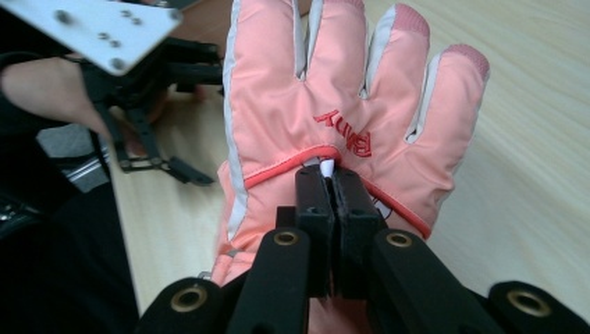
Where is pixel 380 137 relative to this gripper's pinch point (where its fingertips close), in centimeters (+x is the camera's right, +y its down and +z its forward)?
(2.4, -2.0, 0.3)

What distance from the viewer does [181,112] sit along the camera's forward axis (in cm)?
32.4

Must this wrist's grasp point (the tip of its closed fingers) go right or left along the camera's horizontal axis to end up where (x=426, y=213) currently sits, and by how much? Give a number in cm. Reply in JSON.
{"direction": "right", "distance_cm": 3.8}

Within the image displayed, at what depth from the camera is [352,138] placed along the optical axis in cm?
11.2

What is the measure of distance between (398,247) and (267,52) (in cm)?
7.9

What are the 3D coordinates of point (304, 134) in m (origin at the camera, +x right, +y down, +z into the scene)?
(0.004, -0.012, 0.106)

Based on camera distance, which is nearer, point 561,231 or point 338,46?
point 338,46

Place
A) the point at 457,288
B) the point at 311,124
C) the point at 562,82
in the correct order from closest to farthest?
the point at 457,288 < the point at 311,124 < the point at 562,82

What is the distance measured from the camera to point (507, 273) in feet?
0.609

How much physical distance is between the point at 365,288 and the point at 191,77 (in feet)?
0.780

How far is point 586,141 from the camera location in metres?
0.210

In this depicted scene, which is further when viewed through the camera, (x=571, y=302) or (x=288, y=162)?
(x=571, y=302)

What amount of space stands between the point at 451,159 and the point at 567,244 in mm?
146

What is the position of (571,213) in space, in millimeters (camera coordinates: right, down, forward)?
(178, 29, 192)

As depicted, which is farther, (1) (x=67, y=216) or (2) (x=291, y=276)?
(1) (x=67, y=216)

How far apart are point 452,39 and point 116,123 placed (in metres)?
0.303

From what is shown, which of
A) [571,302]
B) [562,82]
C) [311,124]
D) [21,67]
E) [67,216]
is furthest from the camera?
[67,216]

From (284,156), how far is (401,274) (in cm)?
6.2

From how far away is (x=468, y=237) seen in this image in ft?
0.658

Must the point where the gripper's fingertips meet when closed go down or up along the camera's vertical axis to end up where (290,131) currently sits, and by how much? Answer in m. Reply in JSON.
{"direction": "up", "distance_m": 0.021}

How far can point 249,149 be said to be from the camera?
110 mm

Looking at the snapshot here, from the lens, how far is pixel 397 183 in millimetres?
109

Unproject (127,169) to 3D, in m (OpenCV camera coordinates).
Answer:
(-0.131, 0.001, 0.237)

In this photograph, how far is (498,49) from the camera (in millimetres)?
262

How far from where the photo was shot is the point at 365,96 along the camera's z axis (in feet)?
0.386

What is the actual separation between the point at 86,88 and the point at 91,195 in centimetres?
21.3

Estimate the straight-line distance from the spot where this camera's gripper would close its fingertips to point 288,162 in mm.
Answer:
16
